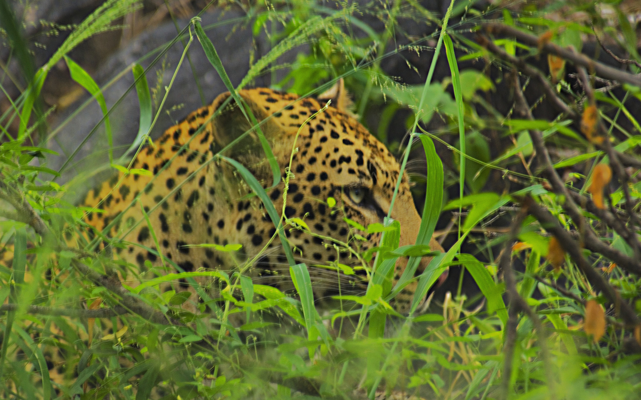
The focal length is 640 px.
Operator: What's the distance between the green grass blade located at (460,112) and the green leaf located at (238,99)?
Robot: 19.6 cm or so.
Operator: Let me know the length of the green leaf located at (238,99).
Robot: It's about 16.1 cm long.
Operator: which is deeper the green leaf located at (238,99) or the leopard located at (244,220)
Robot: Farther: the leopard
